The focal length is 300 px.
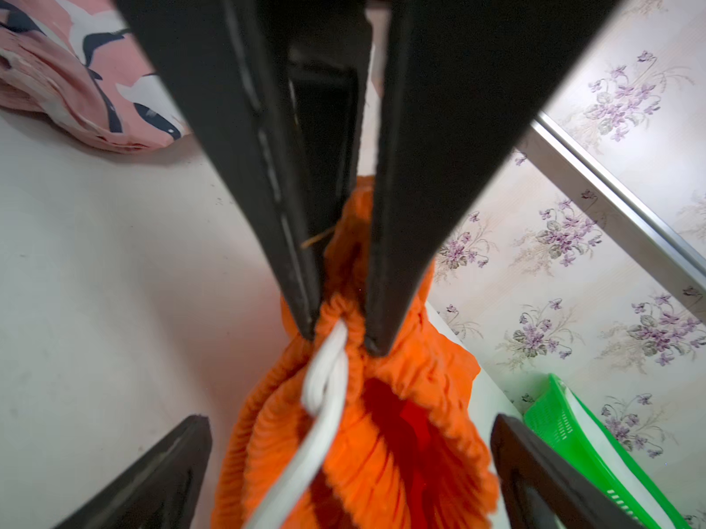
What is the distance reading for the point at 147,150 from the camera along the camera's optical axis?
0.29 meters

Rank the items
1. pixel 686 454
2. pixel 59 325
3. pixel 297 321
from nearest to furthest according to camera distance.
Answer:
pixel 297 321 < pixel 59 325 < pixel 686 454

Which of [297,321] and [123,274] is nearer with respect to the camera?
[297,321]

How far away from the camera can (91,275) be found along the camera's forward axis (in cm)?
17.9

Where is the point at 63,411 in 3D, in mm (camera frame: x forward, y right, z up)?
(133, -134, -64)

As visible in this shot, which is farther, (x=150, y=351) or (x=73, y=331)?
(x=150, y=351)

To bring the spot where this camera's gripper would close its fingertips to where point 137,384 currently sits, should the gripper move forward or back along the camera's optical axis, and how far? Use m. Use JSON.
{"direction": "forward", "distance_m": 0.065}

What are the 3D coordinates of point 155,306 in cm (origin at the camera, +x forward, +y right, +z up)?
(19.7, -13.5, -2.7)

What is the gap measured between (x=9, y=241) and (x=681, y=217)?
0.88 metres

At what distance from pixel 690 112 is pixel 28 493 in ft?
2.97

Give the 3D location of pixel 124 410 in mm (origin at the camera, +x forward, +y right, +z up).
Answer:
(149, -118, -70)

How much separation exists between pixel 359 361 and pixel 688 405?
0.81 metres

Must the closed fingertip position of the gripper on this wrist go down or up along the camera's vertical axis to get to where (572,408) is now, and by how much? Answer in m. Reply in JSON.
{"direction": "down", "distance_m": 0.170}

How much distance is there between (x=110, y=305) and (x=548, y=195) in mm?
709

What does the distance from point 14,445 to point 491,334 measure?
697 millimetres

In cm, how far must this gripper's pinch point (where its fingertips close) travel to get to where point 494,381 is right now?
66.8

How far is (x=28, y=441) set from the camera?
11.9 centimetres

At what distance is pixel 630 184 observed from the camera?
1.882 feet

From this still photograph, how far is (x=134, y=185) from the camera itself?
255 millimetres

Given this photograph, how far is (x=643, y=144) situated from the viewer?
565 millimetres

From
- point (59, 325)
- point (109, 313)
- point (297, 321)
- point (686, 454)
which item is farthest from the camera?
point (686, 454)

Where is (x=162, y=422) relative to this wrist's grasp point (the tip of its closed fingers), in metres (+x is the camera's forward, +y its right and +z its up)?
(0.063, -0.102, -0.030)

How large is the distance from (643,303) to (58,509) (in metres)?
0.80

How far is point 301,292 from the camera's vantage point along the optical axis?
0.06 m

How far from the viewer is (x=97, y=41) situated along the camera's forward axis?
1.014ft

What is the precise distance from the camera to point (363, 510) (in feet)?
0.26

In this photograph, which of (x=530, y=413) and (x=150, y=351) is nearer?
(x=150, y=351)
